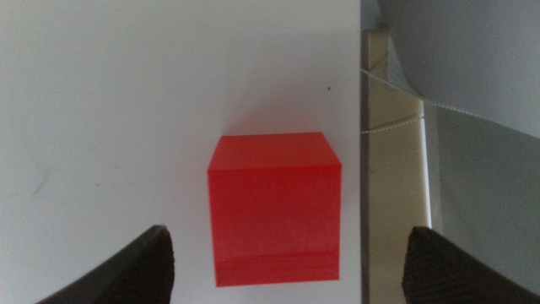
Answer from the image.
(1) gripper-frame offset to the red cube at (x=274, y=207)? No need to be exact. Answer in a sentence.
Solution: The fingertips need to go 5 mm left, 1 mm up and 27 mm forward.
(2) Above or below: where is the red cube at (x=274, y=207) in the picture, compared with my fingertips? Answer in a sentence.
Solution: The red cube at (x=274, y=207) appears above the fingertips in the picture.
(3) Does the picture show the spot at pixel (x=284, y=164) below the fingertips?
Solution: No.
